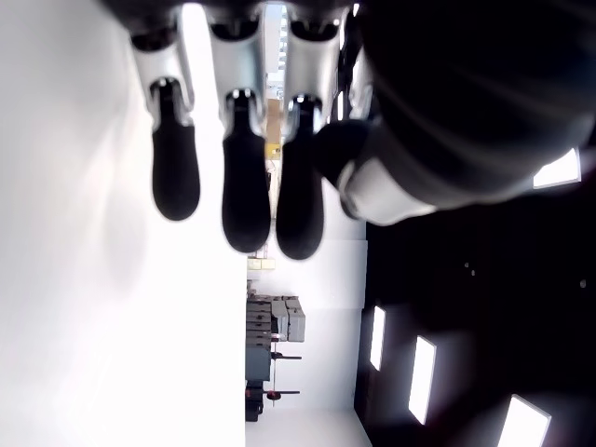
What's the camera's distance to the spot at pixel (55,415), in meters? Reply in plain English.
From where the picture was taken, the spot at pixel (55,415) is about 0.073 m away.

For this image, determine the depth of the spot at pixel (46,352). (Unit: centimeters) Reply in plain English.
From the viewpoint of this photo, the spot at pixel (46,352) is 7.5 cm away.

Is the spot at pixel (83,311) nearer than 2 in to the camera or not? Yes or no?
No

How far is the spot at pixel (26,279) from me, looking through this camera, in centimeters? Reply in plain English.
In this image, the depth of the spot at pixel (26,279) is roughly 6.9 cm.

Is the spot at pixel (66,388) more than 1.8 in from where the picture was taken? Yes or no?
Yes

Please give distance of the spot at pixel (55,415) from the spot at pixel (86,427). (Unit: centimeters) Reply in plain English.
distance from the spot at pixel (55,415) to the spot at pixel (86,427) is roughly 1.9 cm

